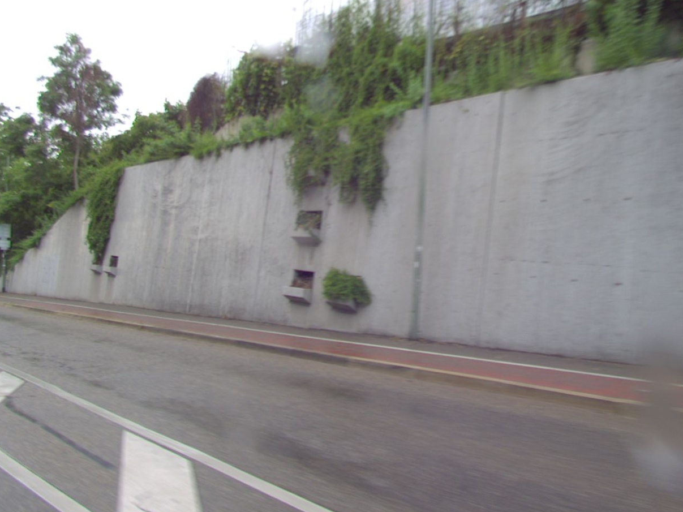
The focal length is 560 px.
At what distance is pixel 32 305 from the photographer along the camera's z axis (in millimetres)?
30787

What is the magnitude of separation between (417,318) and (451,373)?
114 centimetres

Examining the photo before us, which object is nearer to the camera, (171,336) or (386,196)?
(386,196)

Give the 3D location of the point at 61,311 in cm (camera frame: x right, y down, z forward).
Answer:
(-1286, 249, 2687)

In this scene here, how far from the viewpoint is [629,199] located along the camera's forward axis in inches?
321

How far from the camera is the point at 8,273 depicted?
115ft

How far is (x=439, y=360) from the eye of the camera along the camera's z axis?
10.2 m

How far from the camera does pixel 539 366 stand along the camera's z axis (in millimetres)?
8787

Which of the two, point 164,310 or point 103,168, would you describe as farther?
point 103,168

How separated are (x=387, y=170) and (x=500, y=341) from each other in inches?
177

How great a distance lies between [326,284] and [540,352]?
5.45 meters

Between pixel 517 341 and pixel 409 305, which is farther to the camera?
pixel 409 305

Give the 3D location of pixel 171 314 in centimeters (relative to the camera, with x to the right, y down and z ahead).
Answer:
(-544, 183, 1849)

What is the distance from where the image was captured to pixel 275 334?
1409 centimetres

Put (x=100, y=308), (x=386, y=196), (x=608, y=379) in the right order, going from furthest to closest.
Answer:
(x=100, y=308)
(x=386, y=196)
(x=608, y=379)

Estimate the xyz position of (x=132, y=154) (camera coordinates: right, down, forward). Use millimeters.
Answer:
(-12029, -5712, 33498)

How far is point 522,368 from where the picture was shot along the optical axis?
29.5 ft

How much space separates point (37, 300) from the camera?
98.7 ft

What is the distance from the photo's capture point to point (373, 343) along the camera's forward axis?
1155 centimetres

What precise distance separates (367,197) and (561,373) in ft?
17.7

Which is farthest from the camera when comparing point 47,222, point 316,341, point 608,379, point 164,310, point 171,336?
point 47,222

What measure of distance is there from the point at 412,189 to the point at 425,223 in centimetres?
118

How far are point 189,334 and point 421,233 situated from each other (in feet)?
30.4
